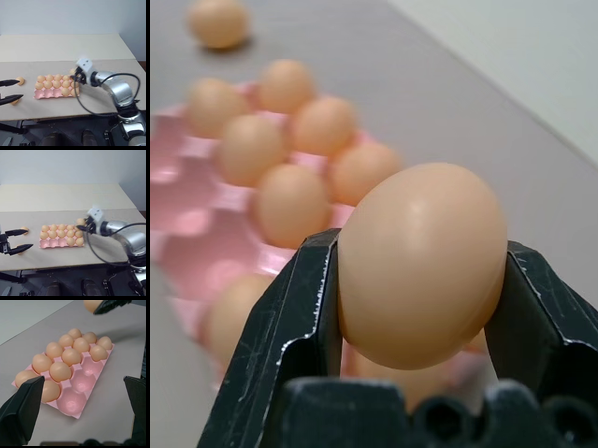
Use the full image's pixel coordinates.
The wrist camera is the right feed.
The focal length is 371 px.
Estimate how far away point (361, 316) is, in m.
0.073
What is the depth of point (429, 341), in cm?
7.2
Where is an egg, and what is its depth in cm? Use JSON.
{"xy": [421, 261], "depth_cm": 6.9}
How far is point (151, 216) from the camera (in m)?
0.204
